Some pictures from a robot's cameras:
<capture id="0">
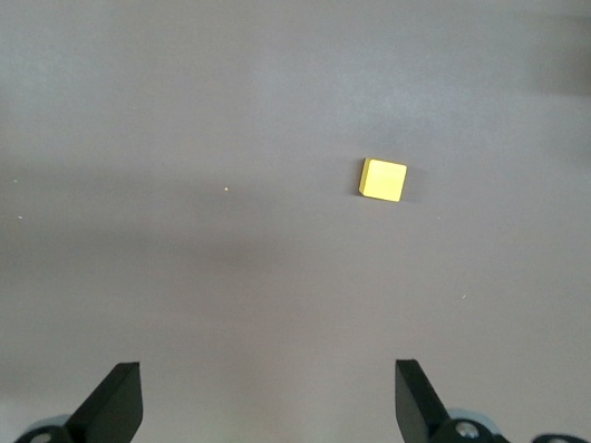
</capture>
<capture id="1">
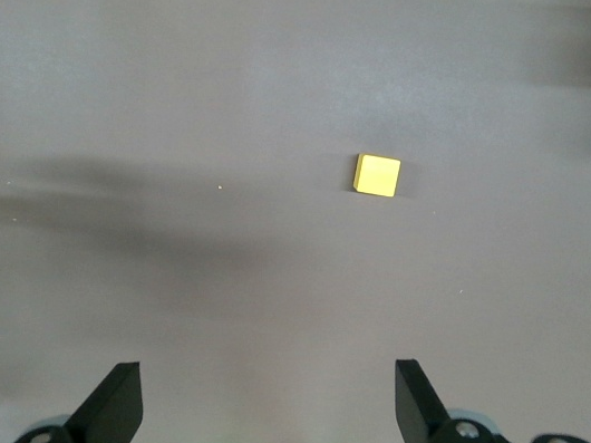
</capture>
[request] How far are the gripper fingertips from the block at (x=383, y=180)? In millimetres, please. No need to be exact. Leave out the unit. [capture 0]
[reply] 443
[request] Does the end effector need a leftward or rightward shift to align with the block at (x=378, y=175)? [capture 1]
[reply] right
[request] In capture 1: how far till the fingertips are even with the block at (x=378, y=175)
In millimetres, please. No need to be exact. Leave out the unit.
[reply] 418
